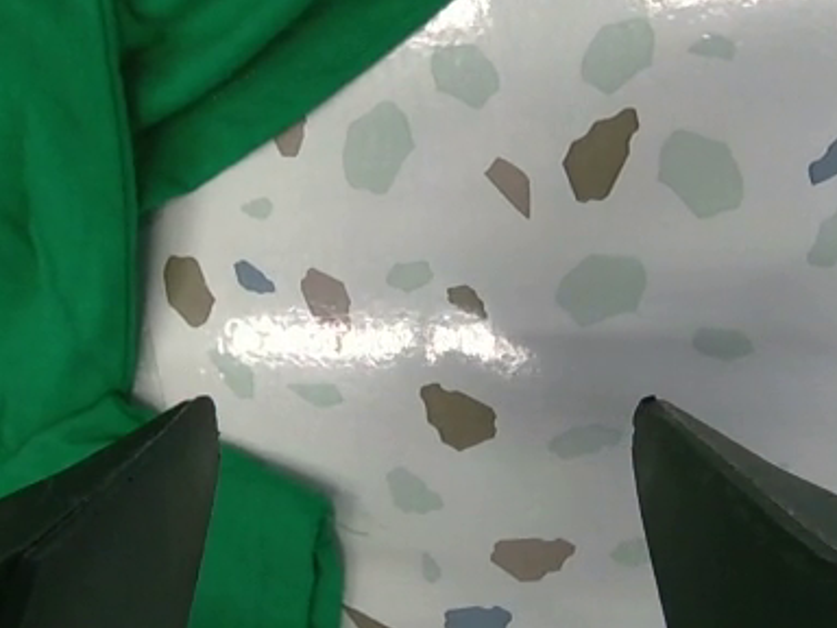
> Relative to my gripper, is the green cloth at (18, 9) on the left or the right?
Left.
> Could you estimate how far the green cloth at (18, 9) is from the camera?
Approx. 0.184 m.
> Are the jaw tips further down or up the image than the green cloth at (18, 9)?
Down.
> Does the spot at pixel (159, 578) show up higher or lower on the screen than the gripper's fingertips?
Lower.
